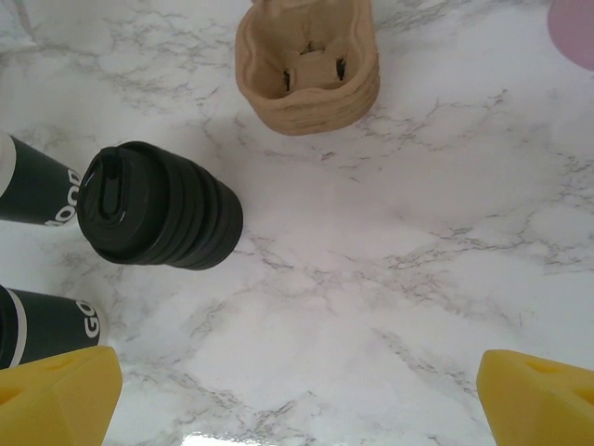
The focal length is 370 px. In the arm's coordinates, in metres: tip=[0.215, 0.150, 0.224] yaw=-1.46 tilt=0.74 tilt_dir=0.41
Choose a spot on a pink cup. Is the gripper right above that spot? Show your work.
Pink cup: pixel (570, 16)
Where the gripper would land: (370, 338)
Offset right in the image ≈ 0.167 m
Offset up in the image ≈ 0.241 m
Image right, in the arm's axes = (cos(yaw), sin(yaw)) = (cos(-1.46), sin(-1.46)) = (0.111, -0.994)
Image up, in the arm's axes = (-sin(yaw), cos(yaw)) = (0.994, 0.111)
Move = offset right × image right + offset up × image up = 0.167 × (0.111, -0.994) + 0.241 × (0.994, 0.111) = (0.258, -0.139) m
Goal = tip + move = (0.215, 0.150) + (0.258, -0.139) = (0.473, 0.011) m
Length of the move = √(0.258² + (-0.139)²) = 0.293 m
Lined up (within 0.02 m)? 0.293 ≥ 0.02, so no
